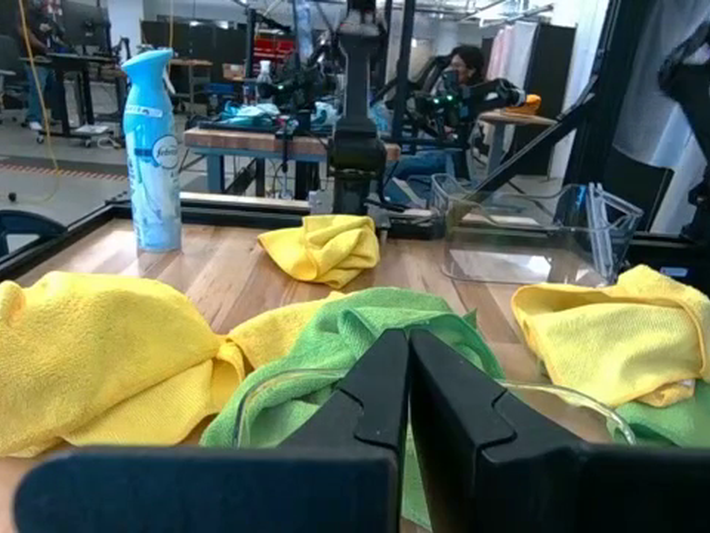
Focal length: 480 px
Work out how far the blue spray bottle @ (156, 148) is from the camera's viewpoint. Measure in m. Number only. 0.588
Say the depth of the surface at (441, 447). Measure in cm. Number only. 7.6
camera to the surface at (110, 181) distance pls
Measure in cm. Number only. 403.0
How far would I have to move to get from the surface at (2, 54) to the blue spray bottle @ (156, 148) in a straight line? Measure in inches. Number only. 197.4
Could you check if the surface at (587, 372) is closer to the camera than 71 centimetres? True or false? True.
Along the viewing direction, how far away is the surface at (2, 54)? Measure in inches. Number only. 169.4
